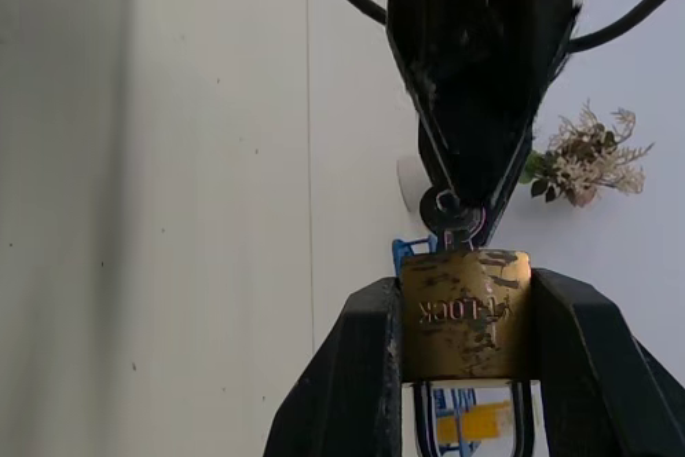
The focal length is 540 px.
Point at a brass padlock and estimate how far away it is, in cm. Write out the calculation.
Position in the image: (466, 314)
Opposite edges: (465, 249), (467, 379)
Apparent span = sqrt((467 - 465)^2 + (379 - 249)^2) = 130 px
Real span: about 2.3 cm
Depth = focal length * real span / apparent span = 540 * 2.3 / 130 = 9.6 cm
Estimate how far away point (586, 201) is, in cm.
72.1
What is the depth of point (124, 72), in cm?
22.1
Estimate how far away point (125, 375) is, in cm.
19.1
